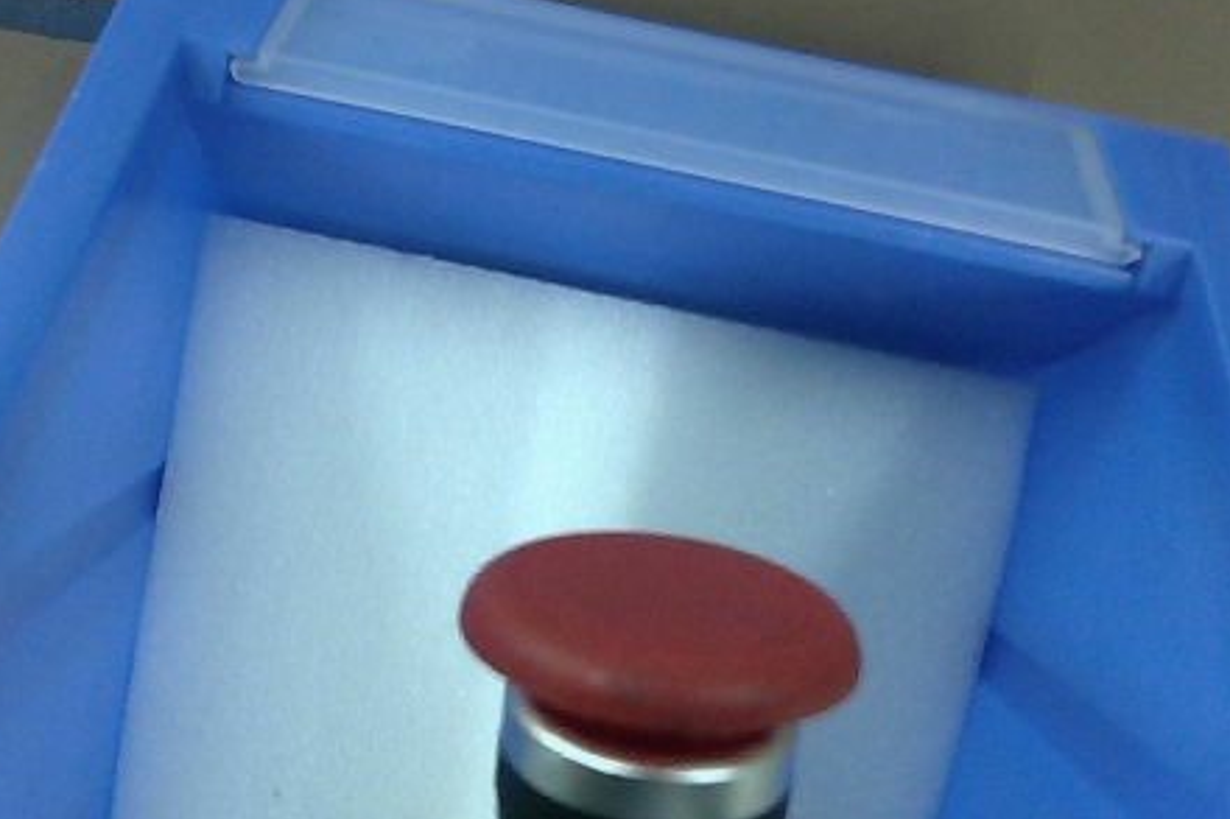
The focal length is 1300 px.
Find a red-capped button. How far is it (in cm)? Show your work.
Pixel: (669, 649)
Edges: (463, 614), (852, 679)
Size in the image = √((852 - 463)² + (679 - 614)²) = 394 px
Actual size ≈ 4.1 cm
Distance from the camera = focal length · actual size / size in the image = 1300 · 4.1 / 394 = 13.5 cm
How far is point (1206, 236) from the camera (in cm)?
22.6
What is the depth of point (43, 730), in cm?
22.0
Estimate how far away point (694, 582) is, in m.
0.145
